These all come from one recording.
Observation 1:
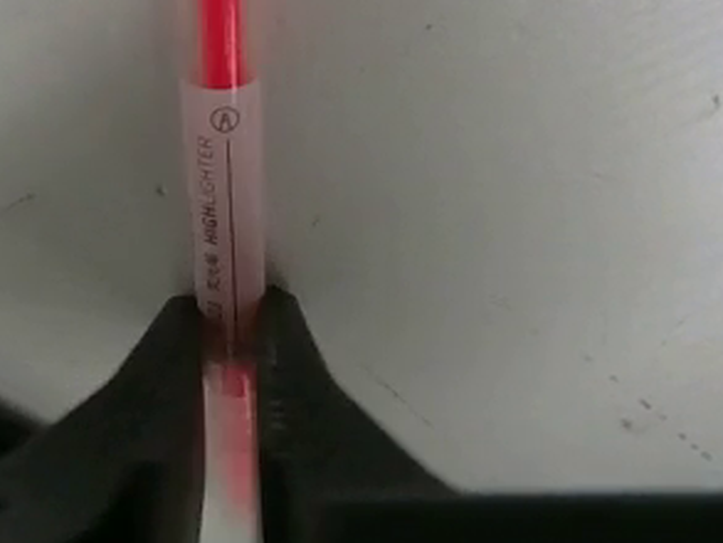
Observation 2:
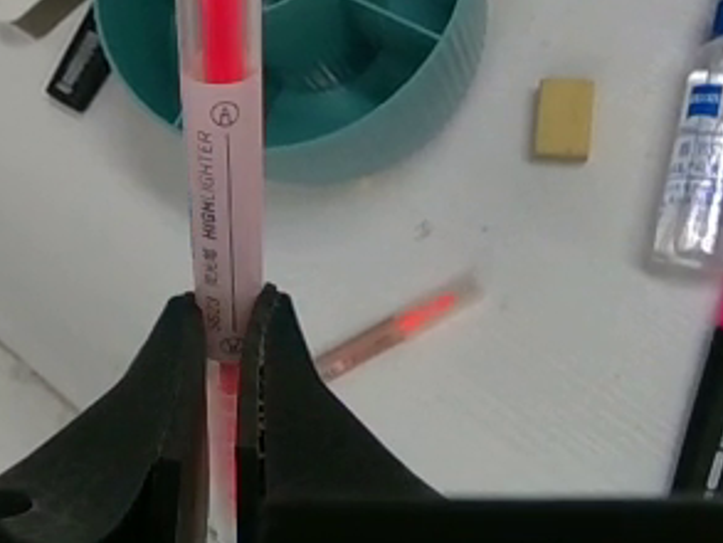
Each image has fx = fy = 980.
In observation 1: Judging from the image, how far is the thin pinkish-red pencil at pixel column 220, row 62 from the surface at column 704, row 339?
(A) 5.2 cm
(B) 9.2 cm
(B)
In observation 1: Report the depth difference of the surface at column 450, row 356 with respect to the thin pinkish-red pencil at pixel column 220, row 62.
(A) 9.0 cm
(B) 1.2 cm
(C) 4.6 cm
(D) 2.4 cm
(C)
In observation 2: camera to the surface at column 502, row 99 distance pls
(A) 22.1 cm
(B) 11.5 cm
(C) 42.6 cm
(C)
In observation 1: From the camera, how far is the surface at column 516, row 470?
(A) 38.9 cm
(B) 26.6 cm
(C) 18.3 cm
(C)
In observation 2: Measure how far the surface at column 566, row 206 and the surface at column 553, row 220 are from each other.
0.8 cm
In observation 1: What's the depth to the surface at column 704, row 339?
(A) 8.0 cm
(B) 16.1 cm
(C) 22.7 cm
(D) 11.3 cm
(B)
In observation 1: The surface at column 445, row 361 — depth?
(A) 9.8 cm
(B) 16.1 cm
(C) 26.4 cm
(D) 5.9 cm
(B)
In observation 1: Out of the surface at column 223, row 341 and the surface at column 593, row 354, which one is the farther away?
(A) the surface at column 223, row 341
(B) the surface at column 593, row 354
(B)
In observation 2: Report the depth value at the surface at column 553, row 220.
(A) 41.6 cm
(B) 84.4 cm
(A)
